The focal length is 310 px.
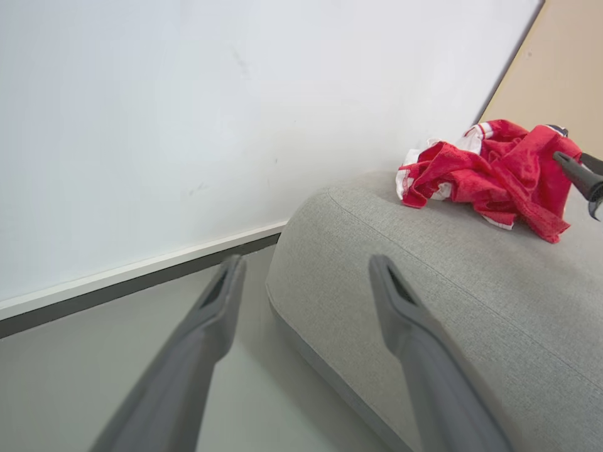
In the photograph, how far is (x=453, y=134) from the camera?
1.424 metres

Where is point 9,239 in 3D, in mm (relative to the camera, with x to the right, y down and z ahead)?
(-401, 18, 404)

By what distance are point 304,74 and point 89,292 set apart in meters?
0.574

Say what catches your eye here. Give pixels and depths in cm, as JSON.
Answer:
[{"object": "clothing", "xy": [489, 170], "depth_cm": 42.0}, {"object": "white wall", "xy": [118, 125], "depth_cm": 43.0}, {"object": "beige panel", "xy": [602, 62], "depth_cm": 119.1}]

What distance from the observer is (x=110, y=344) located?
50.0 centimetres

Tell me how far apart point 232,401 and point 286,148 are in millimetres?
513

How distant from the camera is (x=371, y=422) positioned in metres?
0.447

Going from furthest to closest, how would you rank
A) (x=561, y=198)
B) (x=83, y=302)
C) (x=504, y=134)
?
(x=83, y=302) > (x=504, y=134) > (x=561, y=198)

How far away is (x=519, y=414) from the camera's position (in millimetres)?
296

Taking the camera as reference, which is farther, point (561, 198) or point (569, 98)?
point (569, 98)

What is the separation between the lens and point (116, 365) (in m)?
0.476

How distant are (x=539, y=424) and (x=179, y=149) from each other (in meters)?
0.594

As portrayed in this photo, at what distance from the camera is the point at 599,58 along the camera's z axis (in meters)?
1.195

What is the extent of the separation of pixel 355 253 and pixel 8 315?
52.7 cm

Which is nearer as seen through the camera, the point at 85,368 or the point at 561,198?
the point at 561,198

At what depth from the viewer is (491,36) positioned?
3.680 feet

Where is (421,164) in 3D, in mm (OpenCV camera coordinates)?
(165, -84, 421)

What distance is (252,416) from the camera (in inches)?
18.53
